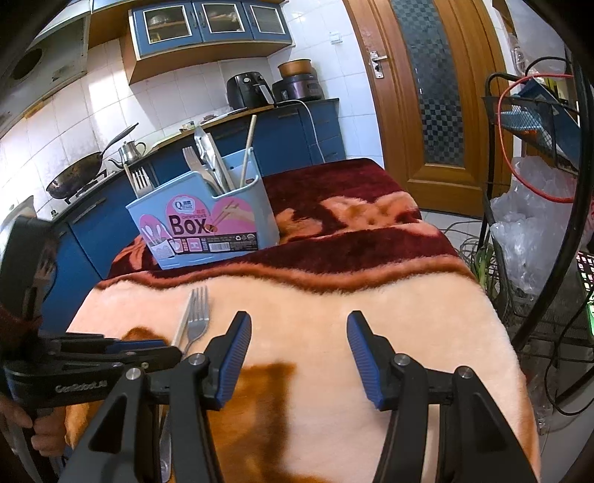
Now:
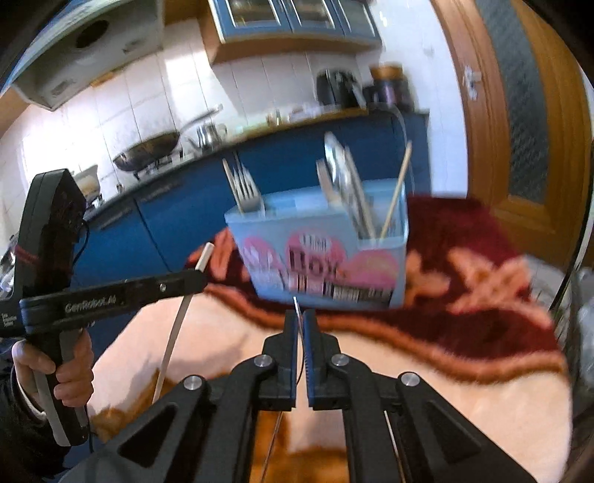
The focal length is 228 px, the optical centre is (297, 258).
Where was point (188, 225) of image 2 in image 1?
[116, 239]
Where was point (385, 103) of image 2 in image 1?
[294, 98]
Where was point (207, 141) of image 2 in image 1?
[128, 158]
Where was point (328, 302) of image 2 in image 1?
[209, 256]
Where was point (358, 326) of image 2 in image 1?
[229, 269]
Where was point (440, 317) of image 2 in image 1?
[302, 245]
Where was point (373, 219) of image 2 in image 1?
[233, 179]
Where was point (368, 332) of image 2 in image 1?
[236, 270]
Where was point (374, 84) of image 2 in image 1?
[282, 81]
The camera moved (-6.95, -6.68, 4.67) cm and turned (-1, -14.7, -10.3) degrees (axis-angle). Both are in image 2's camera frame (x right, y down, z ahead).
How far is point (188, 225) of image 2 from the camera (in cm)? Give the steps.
Same point in image 1: (116, 239)
Lens distortion: too large to triangulate
Depth by eye ≈ 71.2 cm
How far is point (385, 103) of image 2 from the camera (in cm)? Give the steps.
Same point in image 1: (294, 98)
Lens distortion: too large to triangulate
Depth by eye ≈ 105.5 cm
